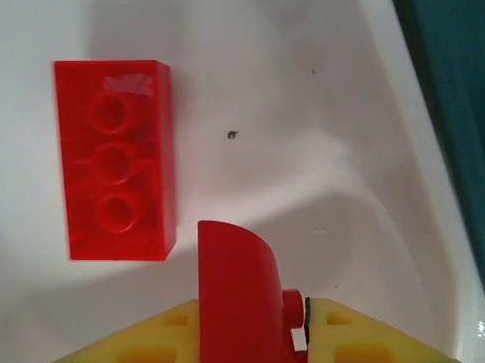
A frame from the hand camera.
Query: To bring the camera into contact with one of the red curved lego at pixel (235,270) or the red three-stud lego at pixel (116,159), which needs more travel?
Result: the red three-stud lego
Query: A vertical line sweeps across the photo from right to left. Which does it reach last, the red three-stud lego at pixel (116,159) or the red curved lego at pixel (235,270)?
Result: the red three-stud lego
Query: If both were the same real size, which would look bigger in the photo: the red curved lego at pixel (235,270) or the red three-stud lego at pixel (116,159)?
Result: the red curved lego
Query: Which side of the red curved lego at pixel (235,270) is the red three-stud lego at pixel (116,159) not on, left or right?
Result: right
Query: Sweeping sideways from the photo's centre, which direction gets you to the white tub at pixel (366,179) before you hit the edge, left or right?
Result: right
